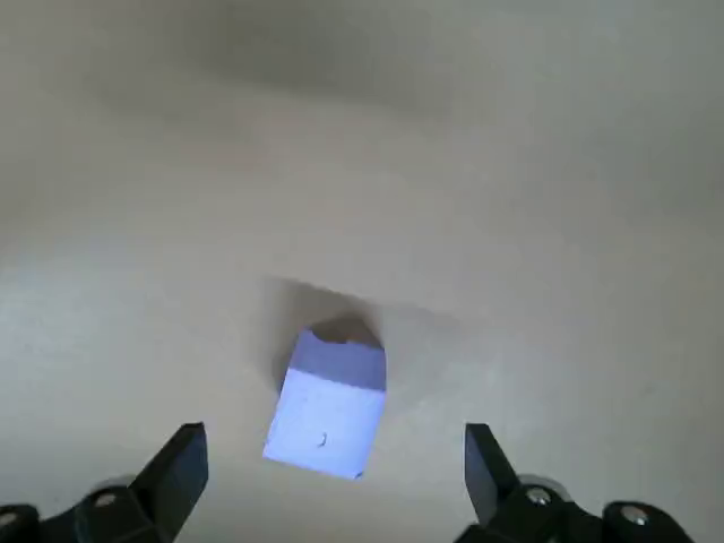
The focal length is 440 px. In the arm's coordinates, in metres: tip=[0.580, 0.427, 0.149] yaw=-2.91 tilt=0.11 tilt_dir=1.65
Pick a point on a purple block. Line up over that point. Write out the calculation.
Purple block: pixel (330, 404)
Spot straight below the gripper: (355, 306)
Offset right in the picture ≈ -0.010 m
Offset up in the picture ≈ -0.031 m
Picture right, in the arm's axes = (cos(yaw), sin(yaw)) = (cos(-2.91), sin(-2.91)) = (-0.973, -0.230)
Picture up, in the arm's axes = (-sin(yaw), cos(yaw)) = (0.230, -0.973)
Move = offset right * picture right + offset up * picture up = -0.010 * (-0.973, -0.230) + (-0.031) * (0.230, -0.973) = (0.003, 0.032) m
Goal = tip + move = (0.580, 0.427) + (0.003, 0.032) = (0.583, 0.459) m
Distance to move = sqrt(0.003^2 + 0.032^2) = 0.032 m
Lined up to begin with (within 0.02 m)? 0.032 >= 0.02, so no
